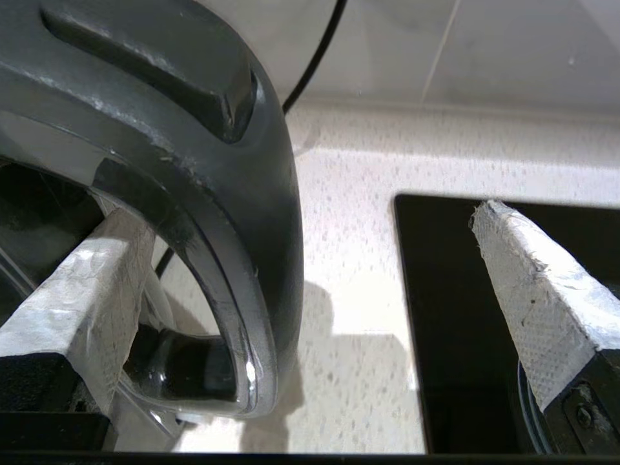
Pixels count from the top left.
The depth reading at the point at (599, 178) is 398 millimeters.
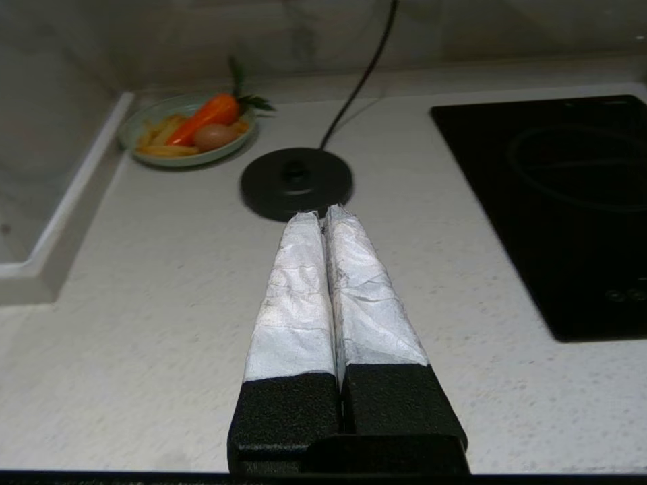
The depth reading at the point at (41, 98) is 436 millimeters.
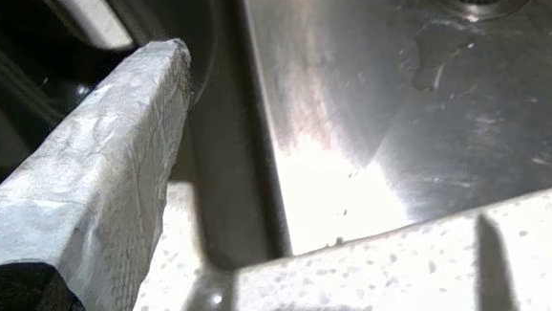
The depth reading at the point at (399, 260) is 262 millimeters.
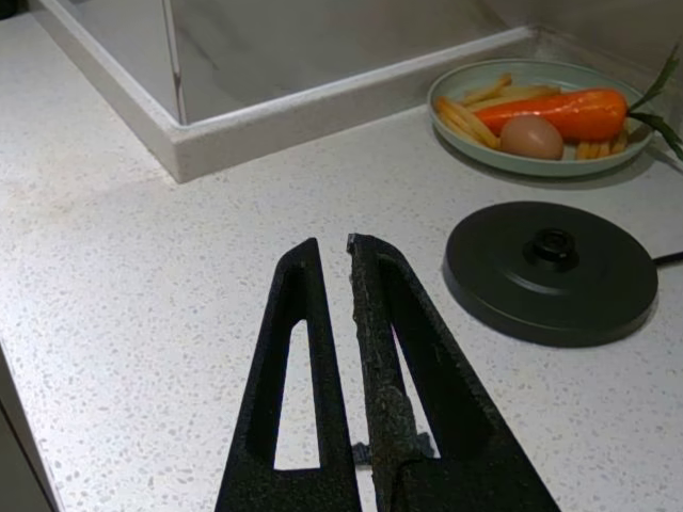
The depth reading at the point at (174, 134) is 562 millimeters.
